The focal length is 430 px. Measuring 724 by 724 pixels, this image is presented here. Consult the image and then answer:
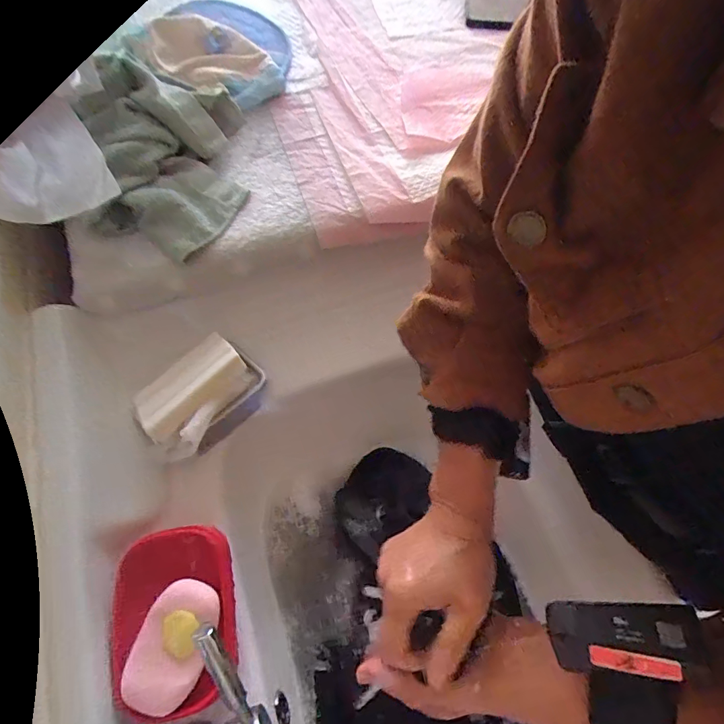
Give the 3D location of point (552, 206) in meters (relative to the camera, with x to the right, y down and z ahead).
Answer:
(0.075, -0.061, 0.167)

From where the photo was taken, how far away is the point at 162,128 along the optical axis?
43.7 cm

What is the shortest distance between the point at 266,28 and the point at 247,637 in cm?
73.9

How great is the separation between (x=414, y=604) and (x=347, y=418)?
0.756ft

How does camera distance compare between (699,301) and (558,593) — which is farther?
(558,593)

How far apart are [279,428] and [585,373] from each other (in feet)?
1.078

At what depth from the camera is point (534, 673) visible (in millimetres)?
250

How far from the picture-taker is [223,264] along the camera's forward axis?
0.429 metres

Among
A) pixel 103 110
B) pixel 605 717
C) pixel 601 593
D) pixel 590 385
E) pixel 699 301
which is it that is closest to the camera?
pixel 699 301

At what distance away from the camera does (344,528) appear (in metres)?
0.472

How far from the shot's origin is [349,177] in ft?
1.517

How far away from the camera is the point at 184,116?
1.474 feet

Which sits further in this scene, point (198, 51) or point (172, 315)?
point (198, 51)

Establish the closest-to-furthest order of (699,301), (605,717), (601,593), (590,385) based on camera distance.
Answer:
(699,301)
(590,385)
(605,717)
(601,593)

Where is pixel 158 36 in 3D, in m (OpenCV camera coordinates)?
(-0.234, -0.374, 0.489)

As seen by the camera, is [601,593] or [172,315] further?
[601,593]

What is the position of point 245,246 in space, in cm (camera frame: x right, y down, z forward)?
(-11.9, -11.7, 43.2)

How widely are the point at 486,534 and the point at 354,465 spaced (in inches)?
8.60

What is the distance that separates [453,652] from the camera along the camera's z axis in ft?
0.851

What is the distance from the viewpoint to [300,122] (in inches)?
19.99

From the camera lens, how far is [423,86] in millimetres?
516

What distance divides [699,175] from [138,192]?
43.9 centimetres

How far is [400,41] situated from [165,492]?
61.1cm
